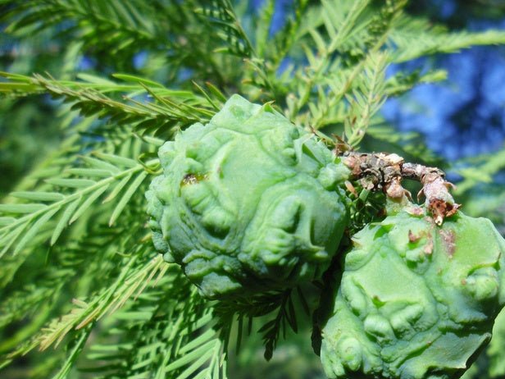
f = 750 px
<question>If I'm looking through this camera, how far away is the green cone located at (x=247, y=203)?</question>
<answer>Looks like 92mm.</answer>
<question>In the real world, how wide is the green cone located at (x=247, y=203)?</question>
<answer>About 25mm, judging by the image.</answer>
